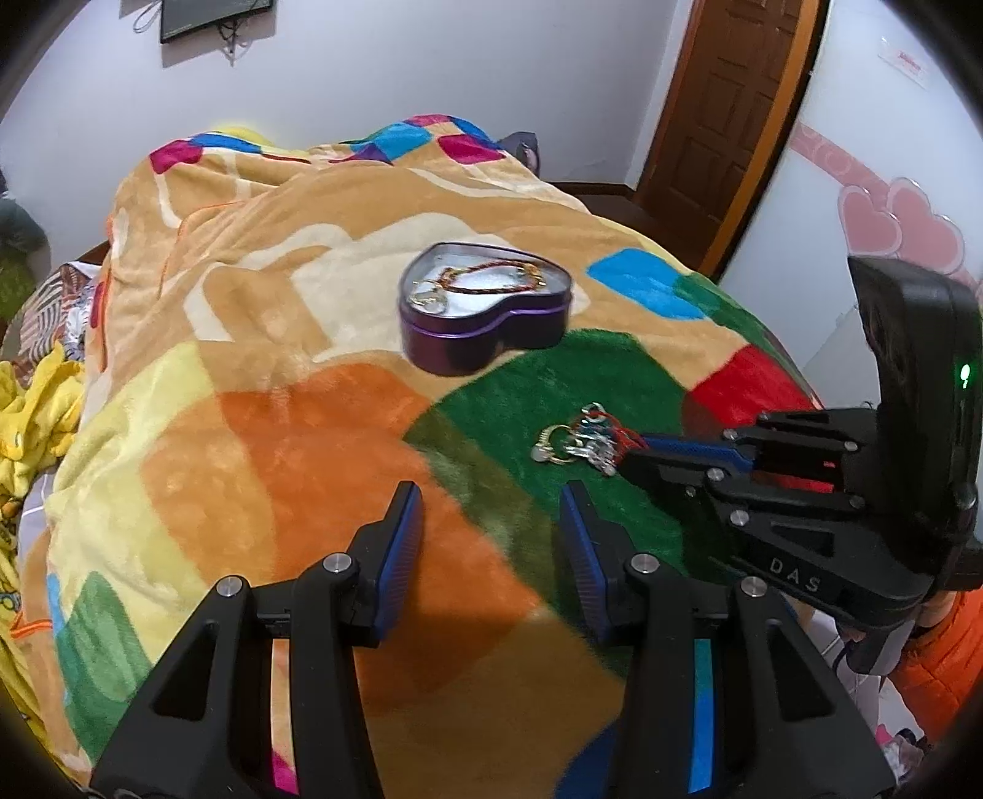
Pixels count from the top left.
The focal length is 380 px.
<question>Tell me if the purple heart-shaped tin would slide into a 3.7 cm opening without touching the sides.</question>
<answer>No.</answer>
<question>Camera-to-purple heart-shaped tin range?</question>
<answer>17.7 cm.</answer>
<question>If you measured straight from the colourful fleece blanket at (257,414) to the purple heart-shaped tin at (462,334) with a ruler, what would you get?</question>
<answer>10.1 cm.</answer>
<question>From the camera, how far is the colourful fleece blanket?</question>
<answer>14.1 cm.</answer>
